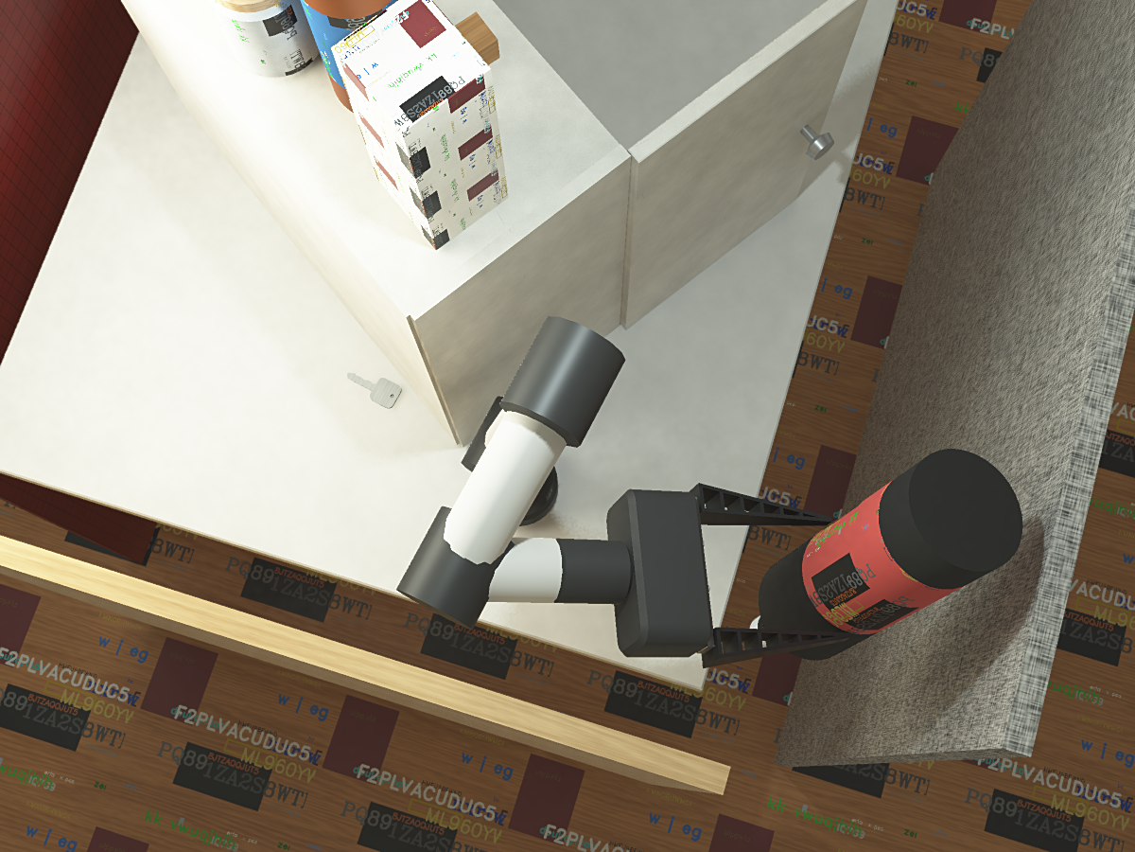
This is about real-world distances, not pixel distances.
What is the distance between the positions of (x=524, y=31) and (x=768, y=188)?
1.162 ft

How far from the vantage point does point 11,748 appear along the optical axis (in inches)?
86.33

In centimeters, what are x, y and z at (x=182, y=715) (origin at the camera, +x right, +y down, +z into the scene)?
(-58.7, 44.0, 220.1)

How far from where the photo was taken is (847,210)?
237.7 cm

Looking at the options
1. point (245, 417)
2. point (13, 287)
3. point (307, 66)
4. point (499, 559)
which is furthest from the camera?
point (13, 287)

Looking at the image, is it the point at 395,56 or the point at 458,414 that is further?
the point at 458,414

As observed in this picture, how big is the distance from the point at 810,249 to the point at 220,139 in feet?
1.996

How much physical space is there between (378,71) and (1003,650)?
1.951ft

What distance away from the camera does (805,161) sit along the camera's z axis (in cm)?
141.7

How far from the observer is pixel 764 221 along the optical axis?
4.948ft

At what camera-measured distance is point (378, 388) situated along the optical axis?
58.20 inches

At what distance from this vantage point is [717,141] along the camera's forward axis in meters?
1.171

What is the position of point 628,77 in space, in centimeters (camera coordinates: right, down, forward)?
(6.6, -37.6, 155.9)

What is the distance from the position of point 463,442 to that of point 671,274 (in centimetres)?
26.6

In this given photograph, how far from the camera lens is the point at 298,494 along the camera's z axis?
1457mm

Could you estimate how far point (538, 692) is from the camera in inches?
86.65

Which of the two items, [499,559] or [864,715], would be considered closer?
[499,559]
